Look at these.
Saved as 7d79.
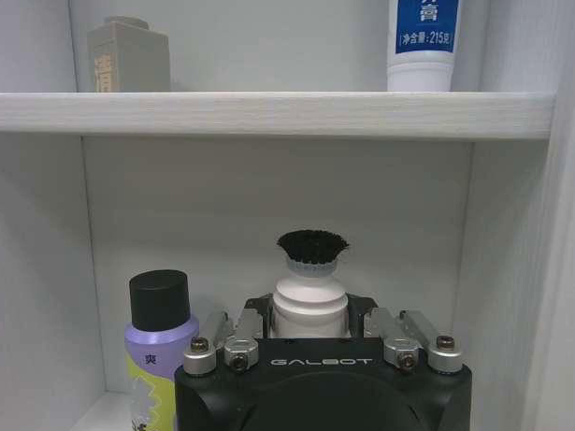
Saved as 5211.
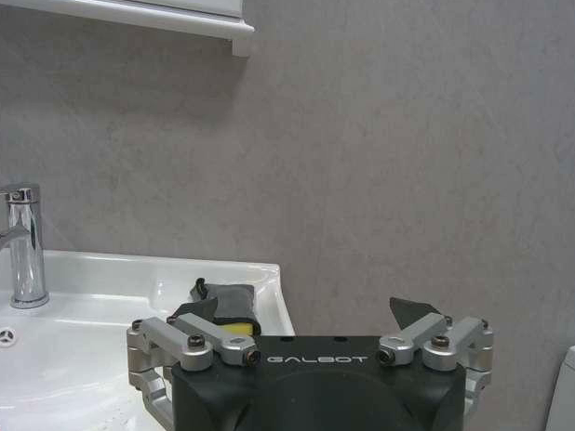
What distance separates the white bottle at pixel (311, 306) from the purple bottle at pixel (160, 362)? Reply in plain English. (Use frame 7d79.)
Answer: A string stretched from the white bottle at pixel (311, 306) to the purple bottle at pixel (160, 362) would measure 9.8 centimeters.
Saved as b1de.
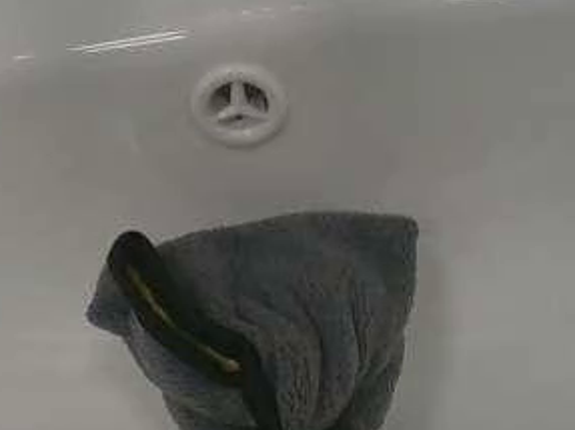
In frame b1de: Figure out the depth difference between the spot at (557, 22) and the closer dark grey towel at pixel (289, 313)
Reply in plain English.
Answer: Along the depth axis, the spot at (557, 22) lies beyond the dark grey towel at pixel (289, 313) by 3.5 centimeters.
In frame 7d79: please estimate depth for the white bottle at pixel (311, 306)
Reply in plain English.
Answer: The white bottle at pixel (311, 306) lies at roughly 18.0 centimeters from the camera.
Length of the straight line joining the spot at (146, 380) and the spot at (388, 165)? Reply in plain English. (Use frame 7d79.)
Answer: The real-world distance between the spot at (146, 380) and the spot at (388, 165) is approximately 19.8 centimeters.
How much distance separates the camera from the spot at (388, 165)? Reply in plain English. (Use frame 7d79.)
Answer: The spot at (388, 165) has a depth from the camera of 23.8 centimeters.
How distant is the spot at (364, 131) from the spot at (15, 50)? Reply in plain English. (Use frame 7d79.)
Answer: Straight-line distance, the spot at (15, 50) to the spot at (364, 131): 20.3 centimeters.
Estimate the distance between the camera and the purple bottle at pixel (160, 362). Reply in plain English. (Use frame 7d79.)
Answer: In camera coordinates, the purple bottle at pixel (160, 362) has a depth of 20.9 centimeters.
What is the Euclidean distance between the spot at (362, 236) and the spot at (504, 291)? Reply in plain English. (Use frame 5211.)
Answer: The distance from the spot at (362, 236) to the spot at (504, 291) is 35.5 centimeters.
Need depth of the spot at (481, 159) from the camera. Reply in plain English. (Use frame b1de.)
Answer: From the lens, the spot at (481, 159) is about 24.9 centimeters away.
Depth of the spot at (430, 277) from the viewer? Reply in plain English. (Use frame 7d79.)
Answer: In camera coordinates, the spot at (430, 277) has a depth of 24.5 centimeters.
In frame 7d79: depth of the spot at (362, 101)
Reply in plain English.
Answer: The spot at (362, 101) lies at roughly 14.6 centimeters from the camera.
